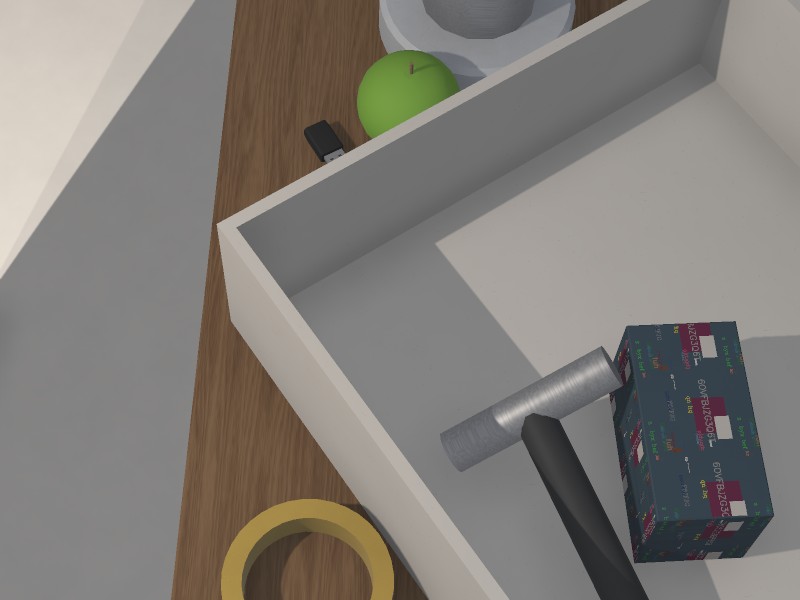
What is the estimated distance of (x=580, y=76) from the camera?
94.7 cm

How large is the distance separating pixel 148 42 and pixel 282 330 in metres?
1.207

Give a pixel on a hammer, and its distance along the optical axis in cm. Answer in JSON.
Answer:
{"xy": [556, 461], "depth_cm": 83.4}

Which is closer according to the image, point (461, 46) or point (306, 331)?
point (306, 331)

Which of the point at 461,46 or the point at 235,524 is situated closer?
the point at 235,524

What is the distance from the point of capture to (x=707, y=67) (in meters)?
1.041

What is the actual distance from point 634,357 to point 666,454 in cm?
6.3

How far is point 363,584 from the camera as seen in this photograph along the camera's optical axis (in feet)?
2.806

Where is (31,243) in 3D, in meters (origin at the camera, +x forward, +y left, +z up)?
(1.787, 0.457, 0.070)

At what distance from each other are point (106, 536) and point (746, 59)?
940mm

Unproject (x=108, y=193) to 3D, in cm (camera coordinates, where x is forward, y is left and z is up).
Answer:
(182.6, 36.9, 13.5)

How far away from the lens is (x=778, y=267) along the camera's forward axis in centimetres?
96.6

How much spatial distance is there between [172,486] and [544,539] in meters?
0.848

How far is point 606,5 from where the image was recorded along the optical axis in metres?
1.073

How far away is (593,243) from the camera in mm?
970

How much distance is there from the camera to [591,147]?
3.307 ft

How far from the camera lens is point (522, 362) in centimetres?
92.6

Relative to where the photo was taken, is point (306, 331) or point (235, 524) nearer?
point (306, 331)
